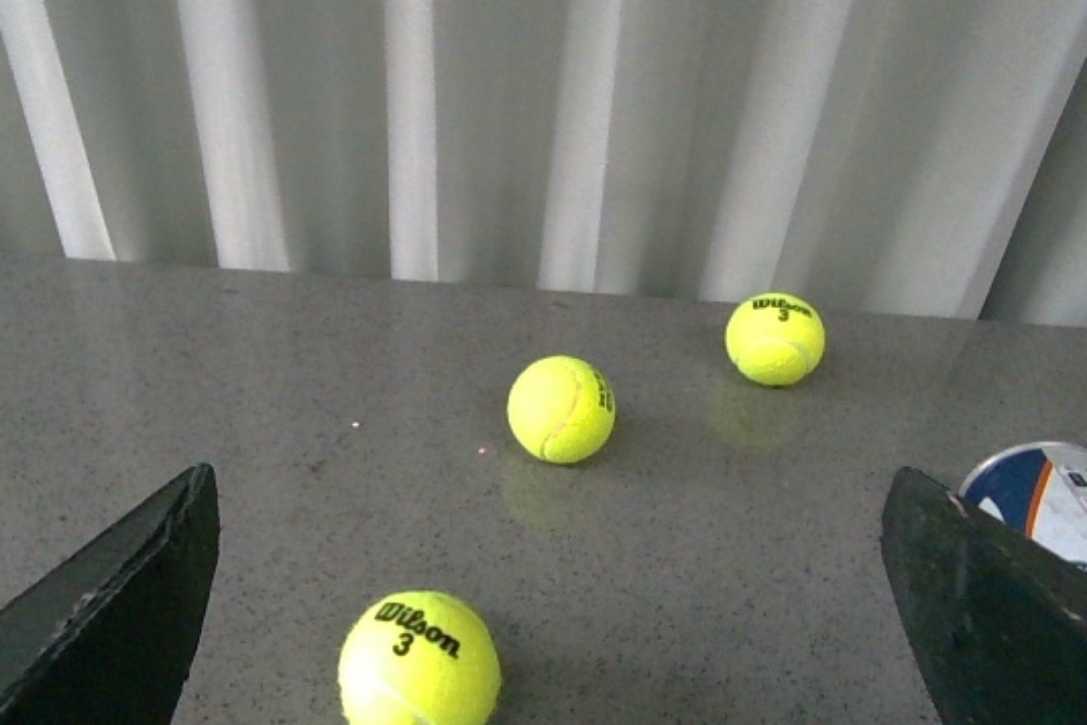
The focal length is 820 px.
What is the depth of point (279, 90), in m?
0.644
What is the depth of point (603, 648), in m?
0.397
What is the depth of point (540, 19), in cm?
61.1
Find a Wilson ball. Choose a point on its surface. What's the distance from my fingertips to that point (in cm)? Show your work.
Where the fingertips would meet: pixel (540, 501), depth: about 10.2 cm
Wilson ball: pixel (420, 673), depth: about 31.9 cm
Forward = object depth - fingertip depth = 31.9 - 10.2 = 21.7 cm
Right of the fingertips: about -2.8 cm
Down from the fingertips: about 11.4 cm
Total distance = sqrt(forward^2 + right^2 + down^2) = sqrt(21.7^2 + (-2.8)^2 + 11.4^2) = 24.7 cm
